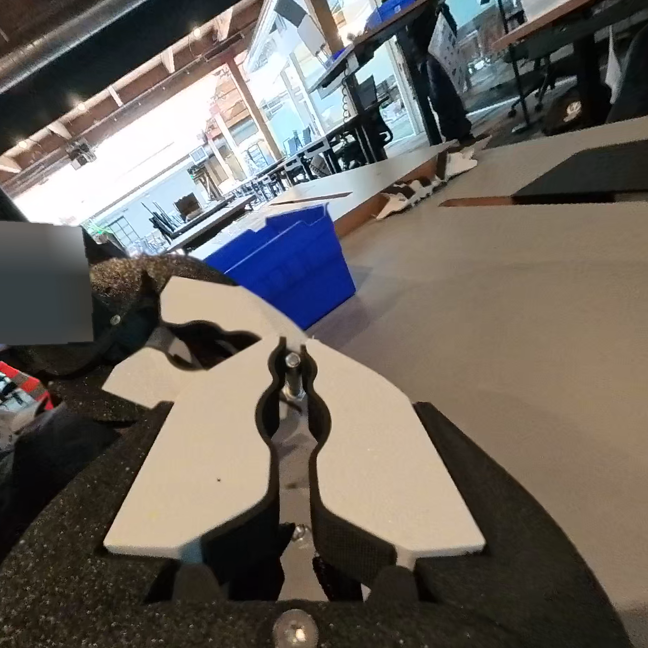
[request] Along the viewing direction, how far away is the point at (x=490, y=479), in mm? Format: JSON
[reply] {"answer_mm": 74}
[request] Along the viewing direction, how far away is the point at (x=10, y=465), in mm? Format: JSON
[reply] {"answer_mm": 289}
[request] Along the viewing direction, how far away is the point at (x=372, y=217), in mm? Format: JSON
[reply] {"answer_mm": 712}
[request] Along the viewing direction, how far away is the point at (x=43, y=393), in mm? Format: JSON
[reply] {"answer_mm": 2211}
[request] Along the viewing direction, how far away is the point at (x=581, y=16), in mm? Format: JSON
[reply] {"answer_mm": 1705}
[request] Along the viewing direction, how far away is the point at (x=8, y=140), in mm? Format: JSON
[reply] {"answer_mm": 4227}
